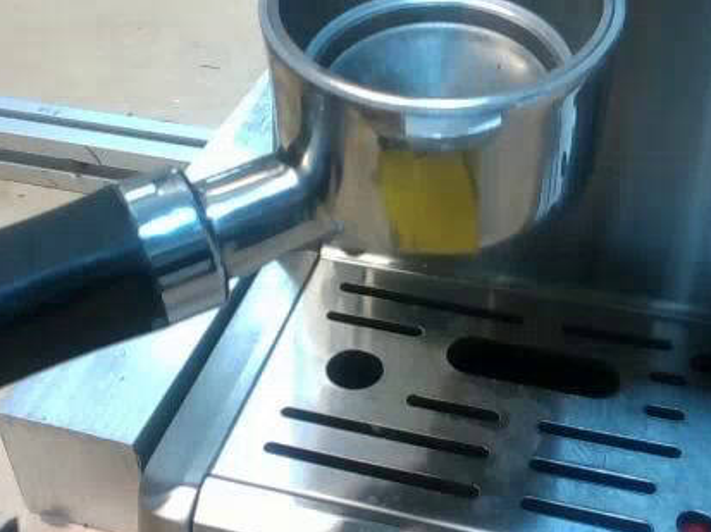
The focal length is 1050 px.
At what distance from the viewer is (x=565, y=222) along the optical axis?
35.4 centimetres

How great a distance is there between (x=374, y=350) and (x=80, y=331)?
18.4 cm

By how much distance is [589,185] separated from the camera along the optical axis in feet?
1.126

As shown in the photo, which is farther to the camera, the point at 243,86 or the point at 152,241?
the point at 243,86

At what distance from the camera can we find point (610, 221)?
1.144 feet

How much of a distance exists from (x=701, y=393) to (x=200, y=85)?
0.366 metres

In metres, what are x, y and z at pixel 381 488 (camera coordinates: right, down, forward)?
(0.008, 0.065, 0.302)

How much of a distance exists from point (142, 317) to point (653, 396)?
20.3 centimetres

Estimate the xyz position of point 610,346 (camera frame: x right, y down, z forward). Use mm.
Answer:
(84, 27, 347)

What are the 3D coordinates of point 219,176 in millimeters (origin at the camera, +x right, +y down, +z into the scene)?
(-24, -16, 184)

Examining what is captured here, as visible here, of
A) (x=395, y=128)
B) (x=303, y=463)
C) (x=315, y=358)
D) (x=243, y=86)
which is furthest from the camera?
(x=243, y=86)

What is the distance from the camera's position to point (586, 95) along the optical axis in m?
0.162

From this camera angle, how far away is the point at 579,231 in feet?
1.162

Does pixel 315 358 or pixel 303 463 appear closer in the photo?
pixel 303 463

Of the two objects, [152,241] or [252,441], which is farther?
[252,441]

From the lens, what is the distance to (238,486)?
0.304 metres

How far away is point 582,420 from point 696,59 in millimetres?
111

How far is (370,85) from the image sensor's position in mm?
193

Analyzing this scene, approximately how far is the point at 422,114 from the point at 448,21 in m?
0.051

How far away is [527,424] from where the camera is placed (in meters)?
0.320

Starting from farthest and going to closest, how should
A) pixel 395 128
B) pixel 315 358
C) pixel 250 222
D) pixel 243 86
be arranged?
pixel 243 86 > pixel 315 358 > pixel 250 222 > pixel 395 128

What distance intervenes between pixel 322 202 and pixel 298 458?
0.510ft

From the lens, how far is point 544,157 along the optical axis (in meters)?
0.164
